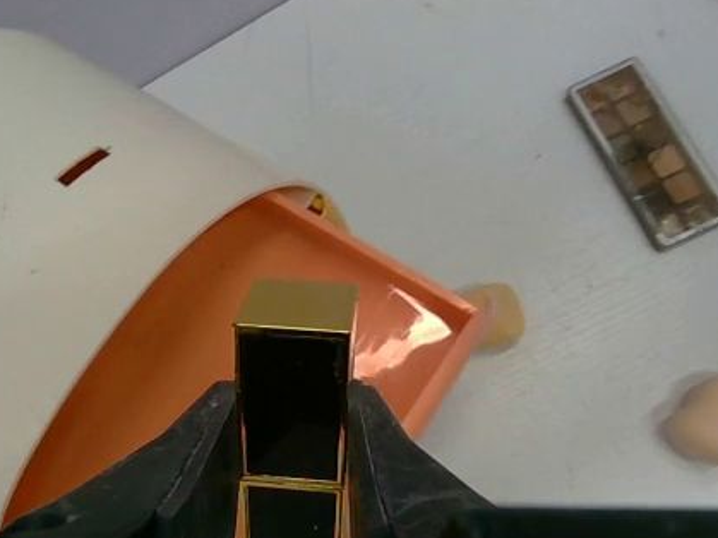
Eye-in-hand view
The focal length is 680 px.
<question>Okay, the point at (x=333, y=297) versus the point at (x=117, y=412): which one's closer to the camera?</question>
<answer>point at (x=333, y=297)</answer>
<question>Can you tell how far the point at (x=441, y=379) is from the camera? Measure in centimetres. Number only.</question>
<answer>22.3</answer>
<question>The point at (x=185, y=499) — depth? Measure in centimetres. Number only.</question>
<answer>8.2</answer>
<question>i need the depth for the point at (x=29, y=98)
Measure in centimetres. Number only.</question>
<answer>27.3</answer>
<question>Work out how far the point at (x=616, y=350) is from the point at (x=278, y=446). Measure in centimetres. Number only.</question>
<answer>35.2</answer>
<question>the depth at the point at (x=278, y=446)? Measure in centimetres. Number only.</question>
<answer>13.9</answer>
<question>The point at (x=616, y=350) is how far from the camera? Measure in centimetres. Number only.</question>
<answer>44.0</answer>
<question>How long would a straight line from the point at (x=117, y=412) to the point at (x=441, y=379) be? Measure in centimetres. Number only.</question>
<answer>13.1</answer>
